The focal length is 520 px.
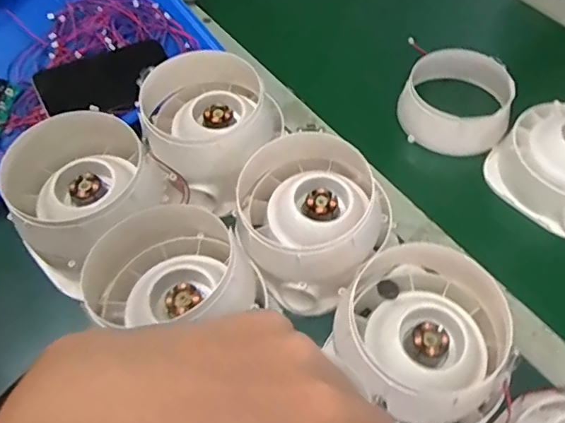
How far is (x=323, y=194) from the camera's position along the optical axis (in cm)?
45.6

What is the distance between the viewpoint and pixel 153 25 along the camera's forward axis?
632 millimetres

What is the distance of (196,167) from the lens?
46.8cm

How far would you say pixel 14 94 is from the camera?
56.1 cm

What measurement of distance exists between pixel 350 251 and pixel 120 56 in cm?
37.2

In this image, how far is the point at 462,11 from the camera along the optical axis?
36.60 inches

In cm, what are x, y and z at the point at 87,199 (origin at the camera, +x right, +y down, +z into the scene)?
(-16.7, -1.0, 45.2)

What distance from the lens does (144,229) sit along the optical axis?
0.439 m

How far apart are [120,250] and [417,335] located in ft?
0.819

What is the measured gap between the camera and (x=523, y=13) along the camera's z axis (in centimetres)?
90.7

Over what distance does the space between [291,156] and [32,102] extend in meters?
0.297

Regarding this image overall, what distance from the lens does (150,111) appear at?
52.8cm

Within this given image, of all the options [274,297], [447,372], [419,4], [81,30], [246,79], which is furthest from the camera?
[419,4]

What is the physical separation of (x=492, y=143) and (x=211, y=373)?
1.642ft

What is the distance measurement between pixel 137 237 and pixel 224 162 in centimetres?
10.0

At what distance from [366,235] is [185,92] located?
250 mm

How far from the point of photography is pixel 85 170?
0.462 meters

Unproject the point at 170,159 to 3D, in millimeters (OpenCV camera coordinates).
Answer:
(-99, -46, 465)

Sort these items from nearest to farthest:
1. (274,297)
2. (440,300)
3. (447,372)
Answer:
(447,372) < (440,300) < (274,297)

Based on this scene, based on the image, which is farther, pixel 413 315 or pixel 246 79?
pixel 246 79

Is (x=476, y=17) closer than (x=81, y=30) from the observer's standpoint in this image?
No

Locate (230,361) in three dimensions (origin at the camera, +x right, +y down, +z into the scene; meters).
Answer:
(-0.016, 0.046, 0.162)

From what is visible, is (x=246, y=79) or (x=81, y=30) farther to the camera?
(x=81, y=30)
